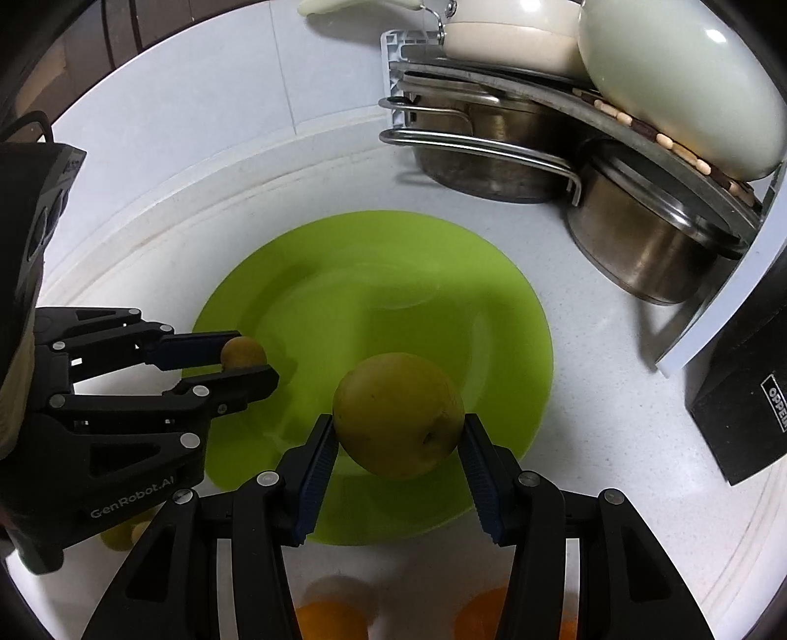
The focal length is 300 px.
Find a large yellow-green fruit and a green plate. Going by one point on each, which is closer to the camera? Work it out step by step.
Large yellow-green fruit: at (397, 409), depth ~ 9.4 cm
Green plate: at (343, 290), depth ~ 19.9 cm
Compare the depths: 9.4 < 19.9
Closer: large yellow-green fruit
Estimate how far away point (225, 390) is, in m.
0.114
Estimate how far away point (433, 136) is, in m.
0.202
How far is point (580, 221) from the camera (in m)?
0.204
